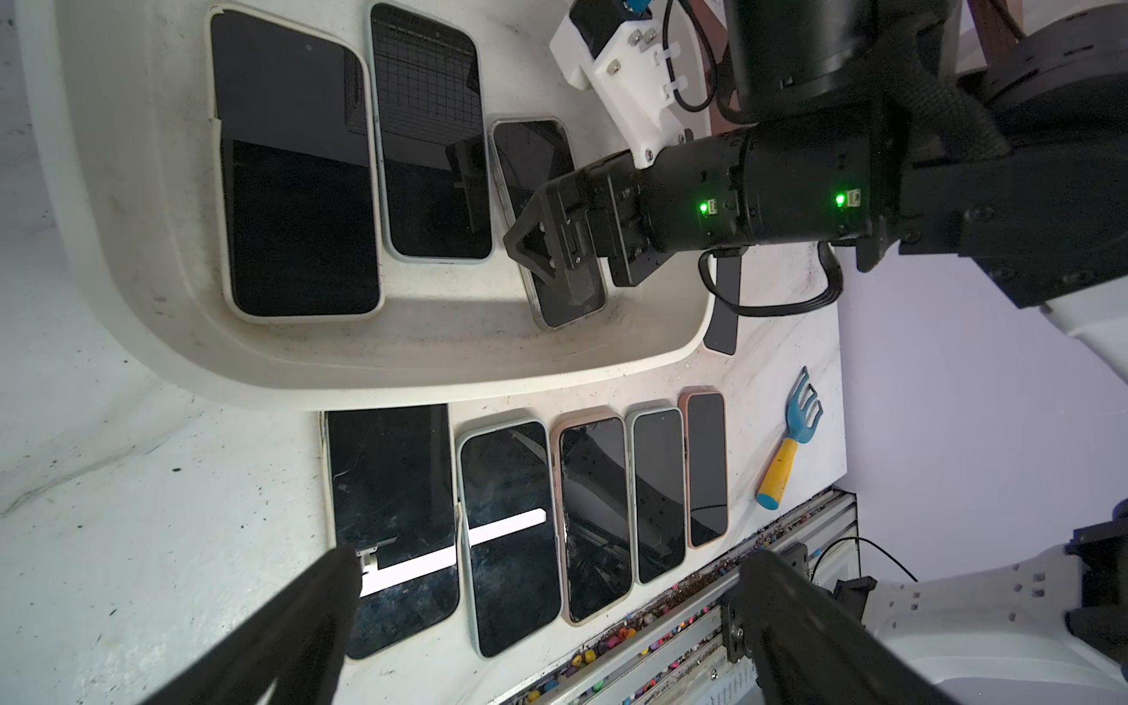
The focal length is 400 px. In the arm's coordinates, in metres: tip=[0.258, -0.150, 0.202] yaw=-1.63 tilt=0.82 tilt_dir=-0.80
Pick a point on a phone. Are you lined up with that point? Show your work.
Phone: at (425, 57)
Where the gripper would land if lowered vertically: (384, 462)
Error right in the picture ~ 0.015 m
Error up in the picture ~ 0.248 m
Picture right, in the arm's axes = (cos(yaw), sin(yaw)) = (cos(-1.63), sin(-1.63)) = (-0.059, -0.998)
Picture up, in the arm's axes = (-sin(yaw), cos(yaw)) = (0.998, -0.059)
Move = error right * picture right + error up * picture up = 0.015 * (-0.059, -0.998) + 0.248 * (0.998, -0.059) = (0.247, -0.030) m
Target = tip + move = (0.258, -0.150) + (0.247, -0.030) = (0.505, -0.180) m
Length of the move = sqrt(0.247**2 + (-0.030)**2) = 0.249 m
Lined up (within 0.02 m)? 0.249 >= 0.02, so no
